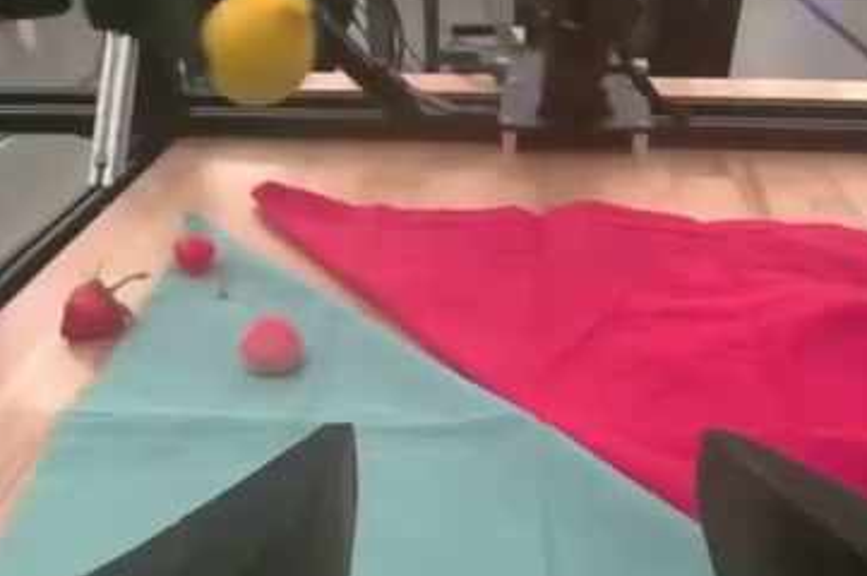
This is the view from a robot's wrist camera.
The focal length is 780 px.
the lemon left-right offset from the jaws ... left by 89 millimetres
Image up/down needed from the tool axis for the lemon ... up
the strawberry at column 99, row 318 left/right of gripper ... left
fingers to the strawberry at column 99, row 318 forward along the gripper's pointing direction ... 311 millimetres
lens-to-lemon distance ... 308 millimetres
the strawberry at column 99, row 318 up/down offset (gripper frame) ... down by 79 millimetres
